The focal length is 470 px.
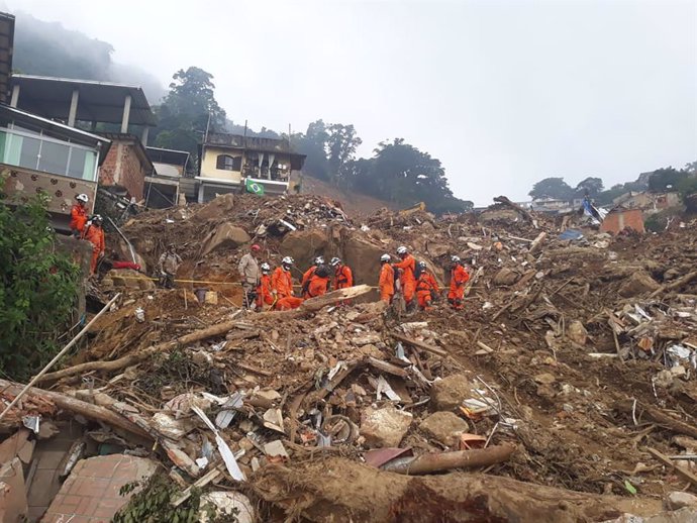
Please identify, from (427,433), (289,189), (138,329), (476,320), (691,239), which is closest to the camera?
(427,433)

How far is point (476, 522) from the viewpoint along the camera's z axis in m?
3.60

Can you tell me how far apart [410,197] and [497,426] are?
44.6 m

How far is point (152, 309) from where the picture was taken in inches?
362

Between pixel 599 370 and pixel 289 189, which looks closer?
pixel 599 370

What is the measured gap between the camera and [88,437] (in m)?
4.58

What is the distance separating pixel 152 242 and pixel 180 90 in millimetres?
42770

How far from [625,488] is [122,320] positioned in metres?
7.57

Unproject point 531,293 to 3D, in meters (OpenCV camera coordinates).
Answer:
(4.15, 0.72, 10.74)

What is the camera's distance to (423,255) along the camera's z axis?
16469 mm

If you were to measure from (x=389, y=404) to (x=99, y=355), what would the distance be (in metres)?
4.43

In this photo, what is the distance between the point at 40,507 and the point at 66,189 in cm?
1241

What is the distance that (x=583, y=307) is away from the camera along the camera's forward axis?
10672 millimetres

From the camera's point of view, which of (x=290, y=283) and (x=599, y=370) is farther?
(x=290, y=283)

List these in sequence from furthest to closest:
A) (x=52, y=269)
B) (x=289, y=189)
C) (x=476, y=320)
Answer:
(x=289, y=189) → (x=476, y=320) → (x=52, y=269)

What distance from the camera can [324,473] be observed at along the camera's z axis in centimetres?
400

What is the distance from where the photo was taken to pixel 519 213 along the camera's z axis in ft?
81.2

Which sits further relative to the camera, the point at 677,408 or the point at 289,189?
the point at 289,189

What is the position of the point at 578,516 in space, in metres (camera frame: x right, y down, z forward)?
(1.70, 1.88, 3.50)

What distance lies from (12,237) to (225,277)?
7830 millimetres

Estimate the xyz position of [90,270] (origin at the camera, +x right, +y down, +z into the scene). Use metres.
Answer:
(-5.54, 0.18, 10.20)

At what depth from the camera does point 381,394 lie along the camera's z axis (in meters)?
5.62

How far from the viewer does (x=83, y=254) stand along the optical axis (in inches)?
360
